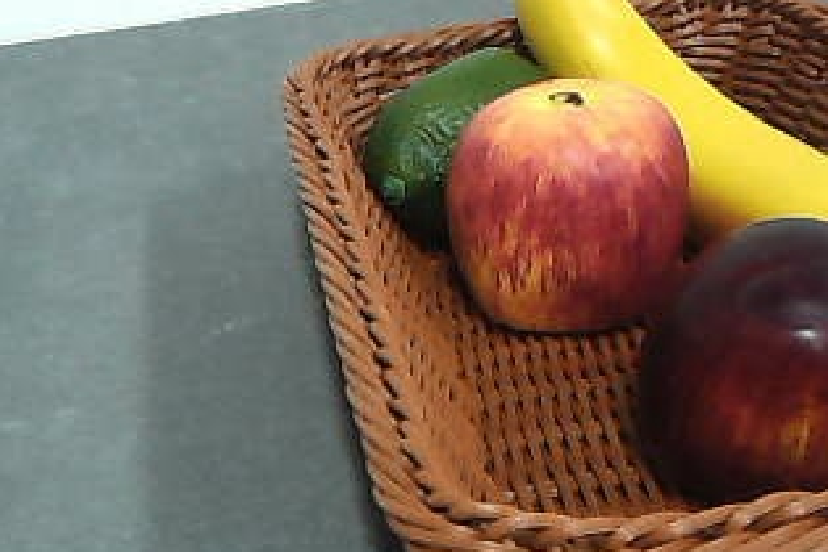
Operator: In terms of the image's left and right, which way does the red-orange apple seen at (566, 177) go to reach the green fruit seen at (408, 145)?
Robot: left
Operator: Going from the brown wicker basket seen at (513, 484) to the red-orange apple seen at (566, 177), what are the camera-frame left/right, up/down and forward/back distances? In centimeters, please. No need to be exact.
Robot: right 2 centimeters; up 8 centimeters; forward 2 centimeters
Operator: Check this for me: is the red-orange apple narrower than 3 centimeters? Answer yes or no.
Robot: no
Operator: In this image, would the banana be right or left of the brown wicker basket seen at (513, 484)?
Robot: right
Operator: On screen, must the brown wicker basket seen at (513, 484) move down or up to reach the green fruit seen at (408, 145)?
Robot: up
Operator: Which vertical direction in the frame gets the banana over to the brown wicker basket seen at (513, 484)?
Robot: down
